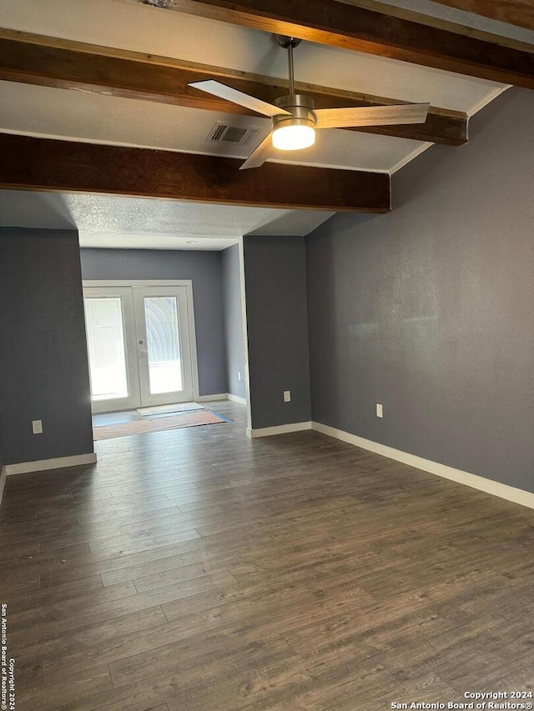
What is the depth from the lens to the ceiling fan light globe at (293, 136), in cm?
224.0
